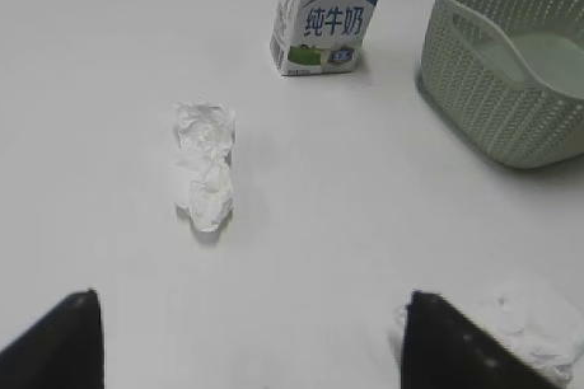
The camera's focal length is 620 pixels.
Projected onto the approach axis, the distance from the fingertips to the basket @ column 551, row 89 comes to 28.2 cm.
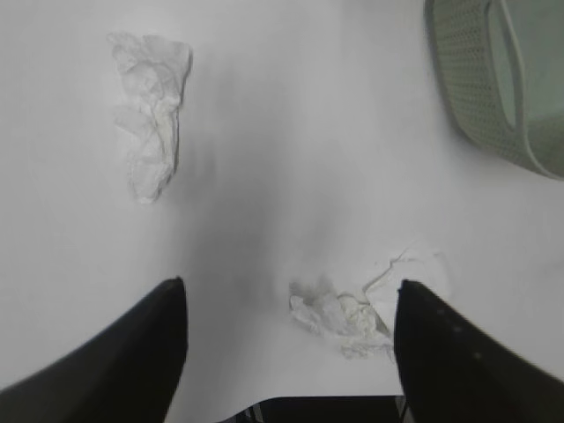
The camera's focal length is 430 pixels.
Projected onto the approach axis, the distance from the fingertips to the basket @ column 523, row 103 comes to 13.9 cm.
